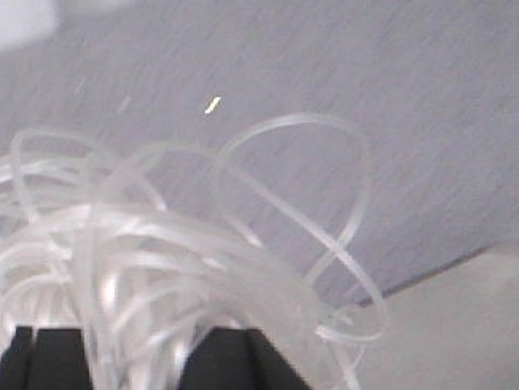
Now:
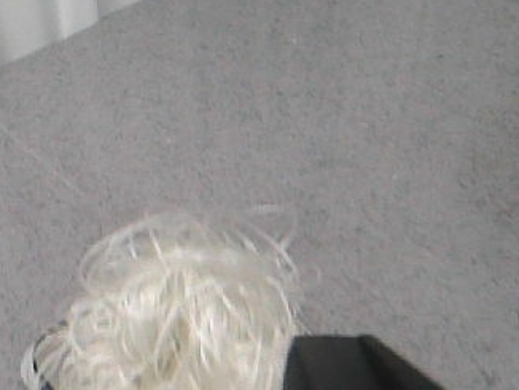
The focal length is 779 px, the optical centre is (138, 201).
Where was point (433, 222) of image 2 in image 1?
out of view
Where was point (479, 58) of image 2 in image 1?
out of view
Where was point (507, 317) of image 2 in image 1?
out of view
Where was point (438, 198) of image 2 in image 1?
out of view
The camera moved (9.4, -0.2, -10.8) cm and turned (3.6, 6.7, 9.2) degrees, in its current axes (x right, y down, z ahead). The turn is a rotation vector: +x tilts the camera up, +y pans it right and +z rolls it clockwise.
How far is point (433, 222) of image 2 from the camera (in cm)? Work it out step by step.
In image 1: out of view, so can't triangulate
Estimated depth ≈ 54.7 cm
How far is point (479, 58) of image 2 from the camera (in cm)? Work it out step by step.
In image 1: out of view, so can't triangulate
Estimated depth ≈ 68.2 cm
